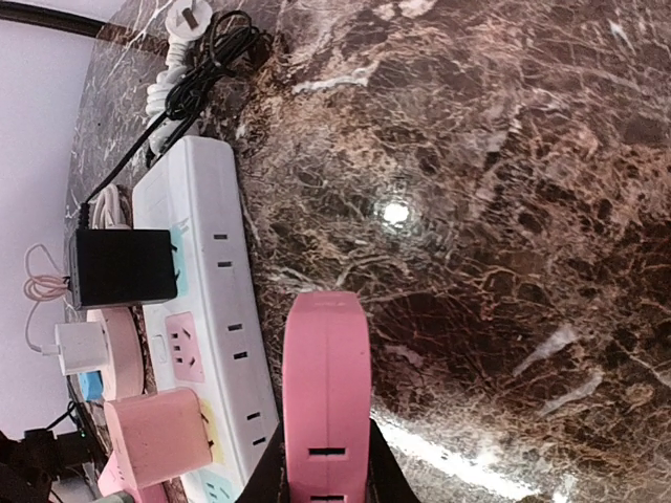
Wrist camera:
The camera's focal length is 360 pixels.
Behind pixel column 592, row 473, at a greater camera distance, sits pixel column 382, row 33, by 4.8 centimetres.
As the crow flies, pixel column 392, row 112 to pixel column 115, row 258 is 13.1 centimetres.
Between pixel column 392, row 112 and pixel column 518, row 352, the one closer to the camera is pixel column 518, row 352.
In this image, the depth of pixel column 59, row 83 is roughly 50.0 centimetres.
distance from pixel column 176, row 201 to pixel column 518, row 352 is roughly 15.6 centimetres
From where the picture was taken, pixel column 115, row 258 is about 14.3 centimetres away.
